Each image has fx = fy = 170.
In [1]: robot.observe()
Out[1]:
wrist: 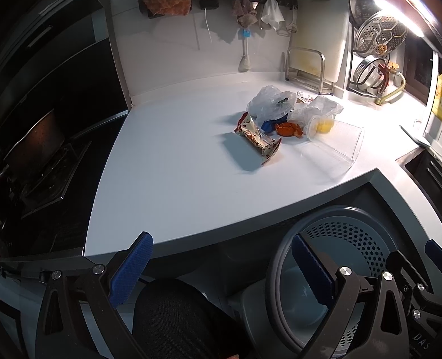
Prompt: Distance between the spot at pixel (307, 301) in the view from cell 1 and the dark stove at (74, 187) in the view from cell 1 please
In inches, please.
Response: 23.3in

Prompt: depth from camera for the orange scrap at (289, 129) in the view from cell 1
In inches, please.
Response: 11.2in

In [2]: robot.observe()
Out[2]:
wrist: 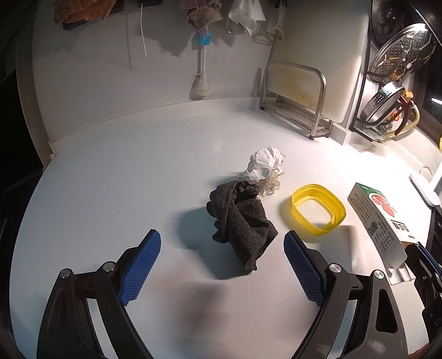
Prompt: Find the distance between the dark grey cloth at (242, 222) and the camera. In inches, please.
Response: 5.7in

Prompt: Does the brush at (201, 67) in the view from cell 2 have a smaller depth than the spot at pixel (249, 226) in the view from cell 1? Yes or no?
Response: no

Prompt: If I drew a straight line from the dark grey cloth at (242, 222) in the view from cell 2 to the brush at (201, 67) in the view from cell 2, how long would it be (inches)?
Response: 16.4in

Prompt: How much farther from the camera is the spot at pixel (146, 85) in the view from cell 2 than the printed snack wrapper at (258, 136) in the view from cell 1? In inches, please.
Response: 3.5in

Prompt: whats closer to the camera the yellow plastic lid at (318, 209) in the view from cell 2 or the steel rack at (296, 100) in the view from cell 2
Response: the yellow plastic lid

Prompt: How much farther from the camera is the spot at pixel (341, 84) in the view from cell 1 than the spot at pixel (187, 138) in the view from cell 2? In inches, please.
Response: 4.6in

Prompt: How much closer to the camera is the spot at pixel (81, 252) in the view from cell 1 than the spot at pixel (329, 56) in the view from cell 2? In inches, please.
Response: 3.7in

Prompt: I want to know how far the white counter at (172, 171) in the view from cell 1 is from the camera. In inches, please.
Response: 10.0in

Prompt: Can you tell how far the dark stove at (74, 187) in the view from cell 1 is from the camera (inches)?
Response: 10.1in

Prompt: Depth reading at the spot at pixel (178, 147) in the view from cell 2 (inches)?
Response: 12.6in

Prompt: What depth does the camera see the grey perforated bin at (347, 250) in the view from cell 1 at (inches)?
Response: 11.3in

